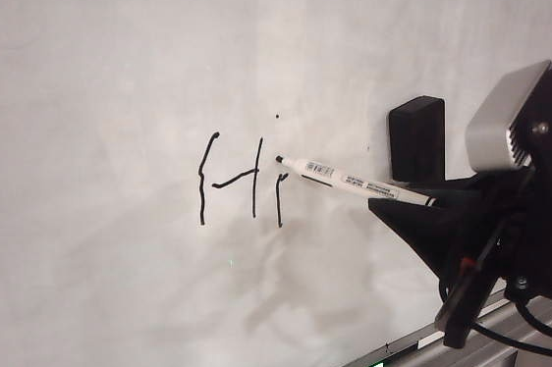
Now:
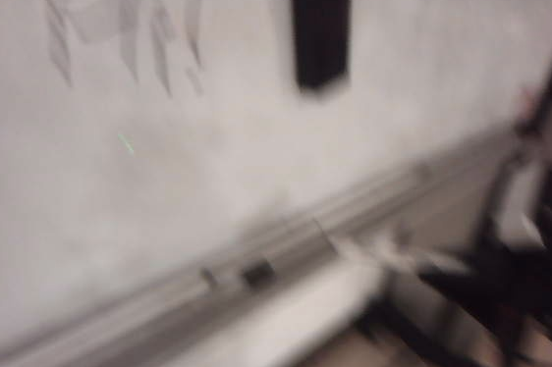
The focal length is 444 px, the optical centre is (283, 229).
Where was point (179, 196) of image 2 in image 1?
[291, 325]
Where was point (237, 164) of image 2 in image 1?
[344, 294]
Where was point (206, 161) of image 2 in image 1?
[317, 293]
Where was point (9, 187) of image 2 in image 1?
[159, 323]
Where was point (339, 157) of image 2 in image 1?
hidden
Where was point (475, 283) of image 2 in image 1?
out of view
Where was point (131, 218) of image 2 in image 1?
[249, 346]
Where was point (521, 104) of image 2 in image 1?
out of view
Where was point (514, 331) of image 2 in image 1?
out of view
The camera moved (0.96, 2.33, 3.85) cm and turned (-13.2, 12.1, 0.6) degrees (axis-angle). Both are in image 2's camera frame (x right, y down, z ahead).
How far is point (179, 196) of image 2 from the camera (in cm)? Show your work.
Match in image 1: (291, 325)
Lens distortion: small
With the camera's turn undone = (291, 325) rotated by (13.2, -12.1, -0.6) degrees = (197, 222)
Shift in y = 222 - 196 = 26 px
Pixels from centre = 222 - 229 = -7 px
Depth = (focal length * move down - pixels from centre * move ahead) / shift = (444 * 2.33 - (-7) * 3.85) / 26 = (1034.52 - (-26.95)) / 26 = 1061.47 / 26 = 40.8 cm
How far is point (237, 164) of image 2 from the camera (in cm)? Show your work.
Match in image 1: (344, 294)
Lens distortion: small
With the camera's turn undone = (344, 294) rotated by (13.2, -12.1, -0.6) degrees = (249, 191)
Shift in y = 191 - 164 = 27 px
Pixels from centre = 191 - 229 = -38 px
Depth = (focal length * move down - pixels from centre * move ahead) / shift = (444 * 2.33 - (-38) * 3.85) / 27 = (1034.52 - (-146.3)) / 27 = 1180.82 / 27 = 43.7 cm
